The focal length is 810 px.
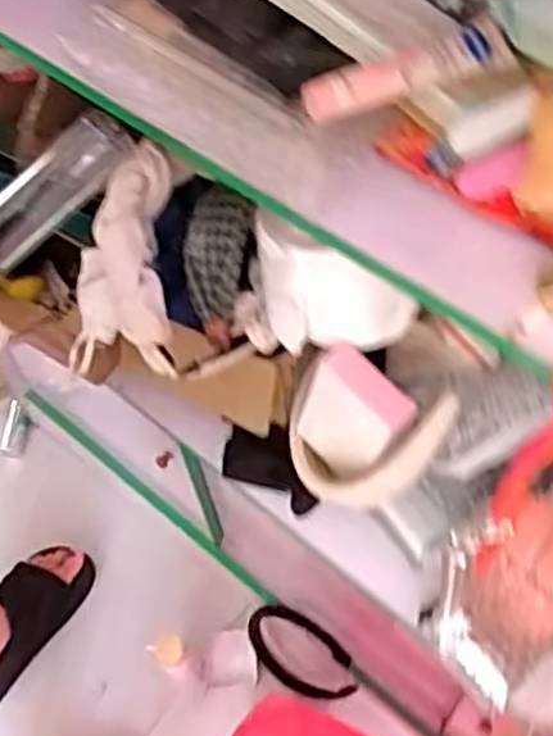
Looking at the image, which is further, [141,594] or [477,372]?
[141,594]

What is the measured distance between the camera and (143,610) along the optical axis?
1.29m

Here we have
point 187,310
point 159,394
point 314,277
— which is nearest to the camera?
point 314,277

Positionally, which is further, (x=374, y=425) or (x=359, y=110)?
(x=374, y=425)

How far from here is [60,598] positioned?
4.061 ft

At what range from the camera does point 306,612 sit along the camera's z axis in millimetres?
1131

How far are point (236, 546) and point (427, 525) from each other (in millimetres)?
592

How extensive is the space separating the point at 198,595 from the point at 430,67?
0.98m

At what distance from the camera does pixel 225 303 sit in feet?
2.00

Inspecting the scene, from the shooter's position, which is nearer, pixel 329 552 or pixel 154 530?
pixel 329 552

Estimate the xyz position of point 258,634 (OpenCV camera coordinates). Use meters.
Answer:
(-0.019, 0.346, 1.179)

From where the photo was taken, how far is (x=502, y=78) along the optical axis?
45.5 centimetres

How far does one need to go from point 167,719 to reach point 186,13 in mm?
977

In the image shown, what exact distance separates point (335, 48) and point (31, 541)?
1063mm

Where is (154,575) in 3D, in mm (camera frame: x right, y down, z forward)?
(-176, 296, 1306)

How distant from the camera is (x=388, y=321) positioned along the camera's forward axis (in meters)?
0.59

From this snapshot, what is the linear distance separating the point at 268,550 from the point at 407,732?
0.28 meters

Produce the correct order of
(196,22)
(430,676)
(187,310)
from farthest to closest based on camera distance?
(430,676) > (187,310) > (196,22)

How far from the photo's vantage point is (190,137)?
498 millimetres

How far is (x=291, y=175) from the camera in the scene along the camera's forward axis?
47.2 cm

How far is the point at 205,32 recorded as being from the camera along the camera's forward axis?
1.575 ft

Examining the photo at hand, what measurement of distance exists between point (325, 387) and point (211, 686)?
0.74 meters

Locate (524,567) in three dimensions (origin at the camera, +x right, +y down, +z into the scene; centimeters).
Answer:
(19.3, 14.9, 65.1)
